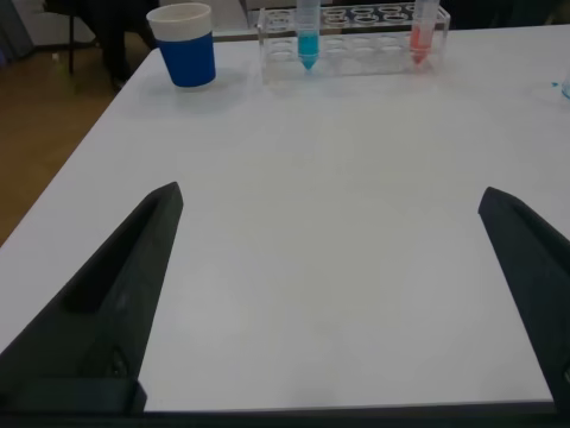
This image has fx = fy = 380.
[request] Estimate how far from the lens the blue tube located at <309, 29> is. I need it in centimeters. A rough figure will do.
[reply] Approx. 48 centimetres.
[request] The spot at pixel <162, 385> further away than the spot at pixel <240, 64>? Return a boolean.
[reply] False
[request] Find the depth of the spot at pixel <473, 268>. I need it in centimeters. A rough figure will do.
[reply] Approx. 27 centimetres.
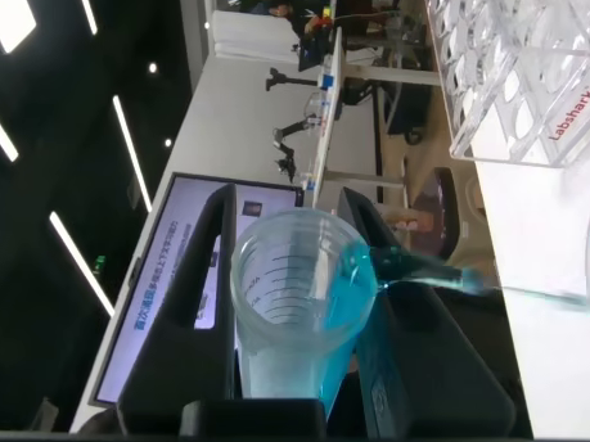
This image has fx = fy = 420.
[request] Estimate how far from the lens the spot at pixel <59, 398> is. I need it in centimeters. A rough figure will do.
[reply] Approx. 395 centimetres.
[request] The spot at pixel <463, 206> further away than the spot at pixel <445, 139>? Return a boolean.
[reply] False
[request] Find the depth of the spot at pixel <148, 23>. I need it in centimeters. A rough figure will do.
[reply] Approx. 452 centimetres.
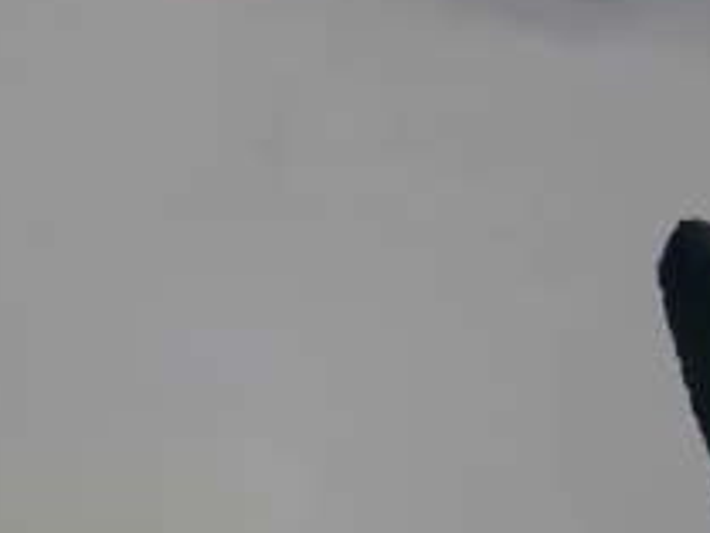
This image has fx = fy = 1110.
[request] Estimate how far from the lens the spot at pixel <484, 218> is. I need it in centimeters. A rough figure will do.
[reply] Approx. 37 centimetres.
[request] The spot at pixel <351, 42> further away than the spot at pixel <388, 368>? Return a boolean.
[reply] True
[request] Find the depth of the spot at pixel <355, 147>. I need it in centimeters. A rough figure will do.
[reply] Approx. 39 centimetres.
